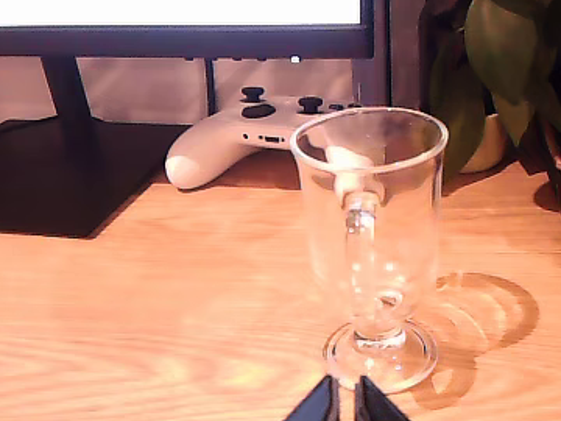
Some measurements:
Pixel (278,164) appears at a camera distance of 0.55 m.
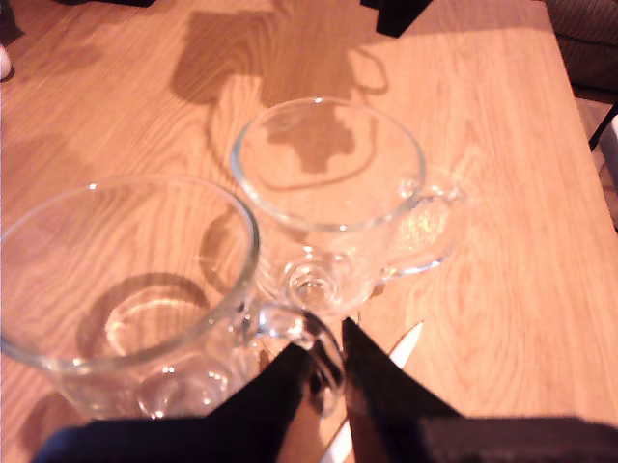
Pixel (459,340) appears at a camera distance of 0.23 m.
